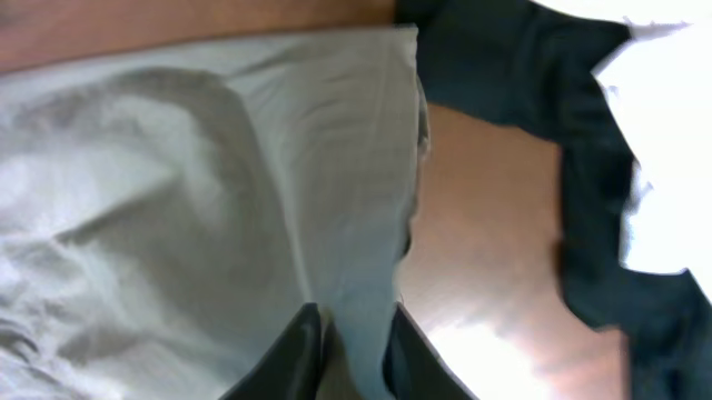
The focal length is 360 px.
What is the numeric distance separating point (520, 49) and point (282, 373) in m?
0.249

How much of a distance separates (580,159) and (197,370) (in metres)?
0.325

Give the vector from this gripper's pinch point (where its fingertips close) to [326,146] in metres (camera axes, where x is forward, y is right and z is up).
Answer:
(0.161, -0.018, 0.072)

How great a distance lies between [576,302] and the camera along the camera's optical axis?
10.20 inches

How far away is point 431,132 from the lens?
26.4cm

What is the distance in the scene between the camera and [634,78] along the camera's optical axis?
203 mm

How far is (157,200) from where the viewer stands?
27.8 centimetres

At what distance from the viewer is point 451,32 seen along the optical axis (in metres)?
0.244

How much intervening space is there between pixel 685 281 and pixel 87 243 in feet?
1.425

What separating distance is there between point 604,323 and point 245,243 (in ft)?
0.883

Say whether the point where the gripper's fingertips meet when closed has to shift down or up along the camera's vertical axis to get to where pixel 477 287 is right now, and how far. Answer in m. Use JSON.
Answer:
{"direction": "down", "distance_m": 0.033}

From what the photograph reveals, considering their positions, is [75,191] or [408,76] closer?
[408,76]

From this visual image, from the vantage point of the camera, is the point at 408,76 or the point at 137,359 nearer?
the point at 408,76

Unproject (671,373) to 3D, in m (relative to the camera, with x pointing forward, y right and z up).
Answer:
(0.252, 0.224, -0.123)

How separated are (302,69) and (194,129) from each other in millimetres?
92

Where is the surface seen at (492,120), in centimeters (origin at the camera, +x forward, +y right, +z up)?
(25.5, 9.9, 5.5)

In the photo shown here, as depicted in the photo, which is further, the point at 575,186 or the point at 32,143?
the point at 32,143

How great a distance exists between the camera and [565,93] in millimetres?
230

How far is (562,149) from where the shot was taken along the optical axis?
0.824ft

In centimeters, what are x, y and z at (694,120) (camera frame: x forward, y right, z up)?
(19.7, 18.8, 4.3)

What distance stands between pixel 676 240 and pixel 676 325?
0.065 m

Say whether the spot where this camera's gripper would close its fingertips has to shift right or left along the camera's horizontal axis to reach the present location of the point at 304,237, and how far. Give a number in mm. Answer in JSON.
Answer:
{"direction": "left", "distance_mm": 34}

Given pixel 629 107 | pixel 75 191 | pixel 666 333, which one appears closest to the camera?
pixel 629 107

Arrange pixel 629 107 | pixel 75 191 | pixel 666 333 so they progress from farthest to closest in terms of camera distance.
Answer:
pixel 75 191 → pixel 666 333 → pixel 629 107

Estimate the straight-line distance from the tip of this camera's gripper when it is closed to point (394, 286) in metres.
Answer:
0.188

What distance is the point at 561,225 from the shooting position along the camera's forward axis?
0.260 metres

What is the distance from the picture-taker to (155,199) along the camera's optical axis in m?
0.278
